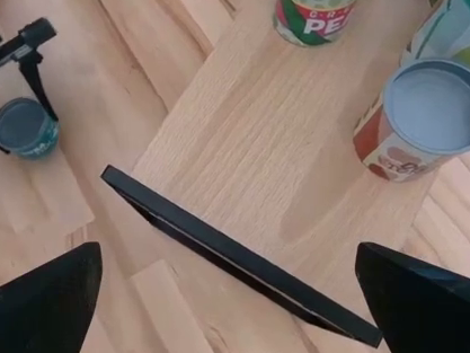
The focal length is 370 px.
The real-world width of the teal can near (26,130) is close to 7.5 cm.
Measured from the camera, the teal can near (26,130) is 42.3 cm away.
